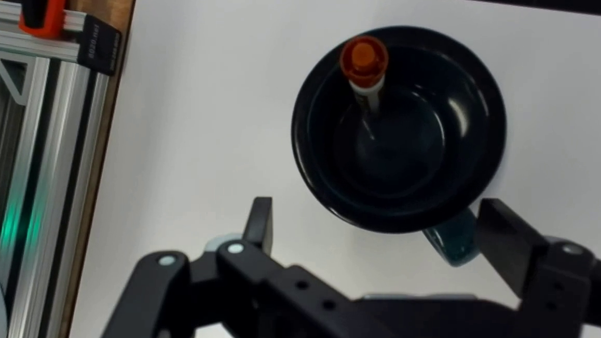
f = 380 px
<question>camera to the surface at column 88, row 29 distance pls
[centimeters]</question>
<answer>It's 28.2 centimetres away.</answer>
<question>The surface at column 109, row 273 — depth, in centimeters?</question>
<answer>The surface at column 109, row 273 sits about 31.8 centimetres away.</answer>
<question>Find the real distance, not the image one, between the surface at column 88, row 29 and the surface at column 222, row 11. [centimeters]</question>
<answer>I get 10.0 centimetres.</answer>
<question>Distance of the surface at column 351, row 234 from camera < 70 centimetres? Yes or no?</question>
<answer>yes</answer>
